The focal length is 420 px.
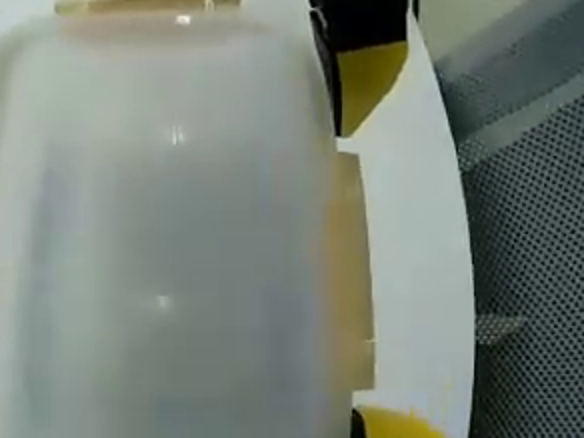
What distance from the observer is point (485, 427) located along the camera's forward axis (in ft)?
0.664

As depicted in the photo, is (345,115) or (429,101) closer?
(345,115)

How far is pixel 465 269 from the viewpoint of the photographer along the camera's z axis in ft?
0.668

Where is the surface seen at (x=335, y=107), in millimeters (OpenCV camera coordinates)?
(14, -32, 120)

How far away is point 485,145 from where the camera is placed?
23.5 cm

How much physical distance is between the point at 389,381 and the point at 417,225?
0.239 ft

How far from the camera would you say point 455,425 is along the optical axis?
18.1cm

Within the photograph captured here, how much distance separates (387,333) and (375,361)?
0.014 metres

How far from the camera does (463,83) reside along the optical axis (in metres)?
0.230

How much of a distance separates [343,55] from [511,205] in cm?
16.8

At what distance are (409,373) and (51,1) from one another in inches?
10.71

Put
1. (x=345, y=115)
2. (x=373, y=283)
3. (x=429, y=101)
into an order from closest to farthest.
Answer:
1. (x=345, y=115)
2. (x=373, y=283)
3. (x=429, y=101)

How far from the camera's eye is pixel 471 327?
19.6 cm

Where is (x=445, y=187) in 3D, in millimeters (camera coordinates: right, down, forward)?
(82, -16, 213)

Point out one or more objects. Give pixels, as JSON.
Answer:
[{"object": "clear plastic food container", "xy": [145, 301]}]

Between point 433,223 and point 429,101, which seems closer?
point 433,223

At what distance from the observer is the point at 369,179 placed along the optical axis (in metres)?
0.202

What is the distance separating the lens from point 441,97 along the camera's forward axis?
242 millimetres
